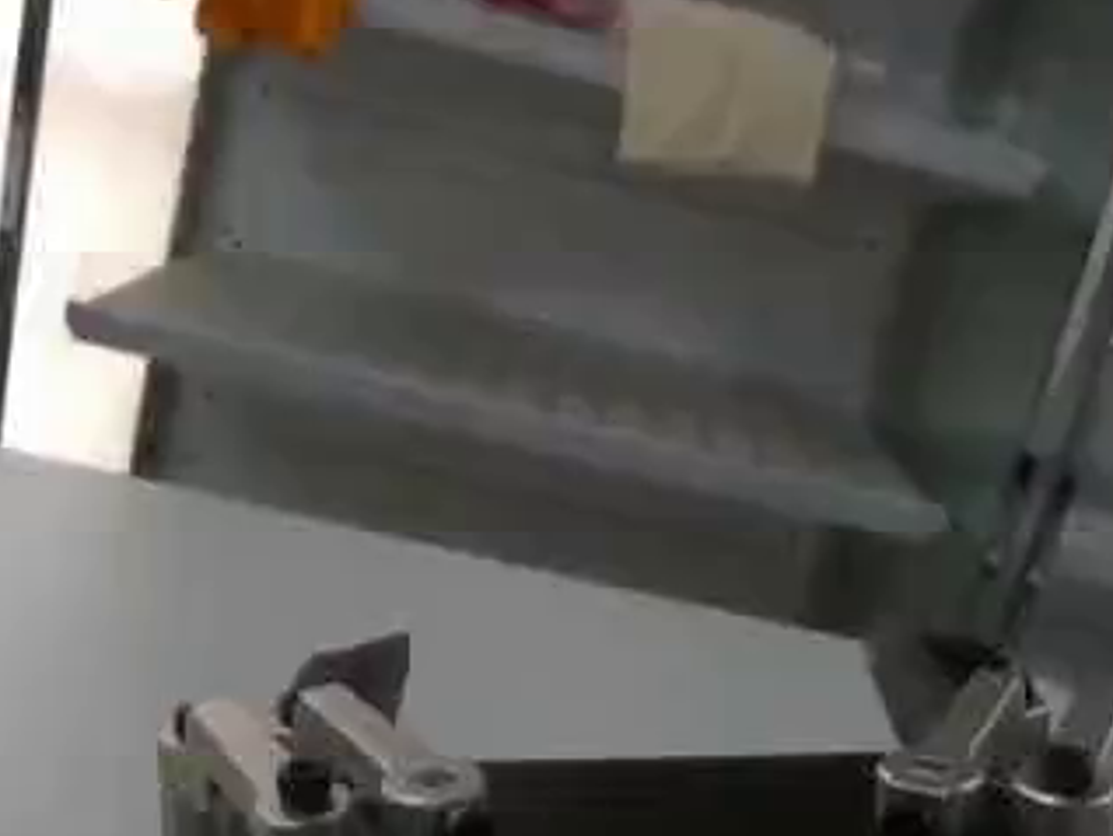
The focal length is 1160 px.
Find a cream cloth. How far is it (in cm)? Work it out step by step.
Position in the image: (726, 71)
Edges: (623, 73), (826, 114)
Apparent span = sqrt((826 - 623)^2 + (114 - 73)^2) = 207 px
True span: about 19.6 cm
Distance = focal length * true span / apparent span = 1160 * 19.6 / 207 = 109.8 cm
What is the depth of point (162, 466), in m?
1.569
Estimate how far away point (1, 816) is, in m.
0.354
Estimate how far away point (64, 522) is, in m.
0.548
